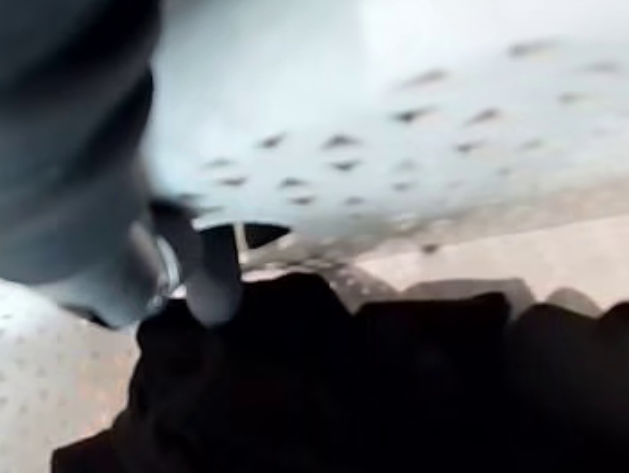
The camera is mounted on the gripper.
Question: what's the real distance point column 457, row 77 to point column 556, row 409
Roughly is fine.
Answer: approximately 0.16 m

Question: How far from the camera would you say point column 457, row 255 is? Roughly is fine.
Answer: approximately 0.24 m

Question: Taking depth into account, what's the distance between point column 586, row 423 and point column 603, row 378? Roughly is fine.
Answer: approximately 0.02 m

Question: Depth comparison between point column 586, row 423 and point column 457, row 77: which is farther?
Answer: point column 586, row 423

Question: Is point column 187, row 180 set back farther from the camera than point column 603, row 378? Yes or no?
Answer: no

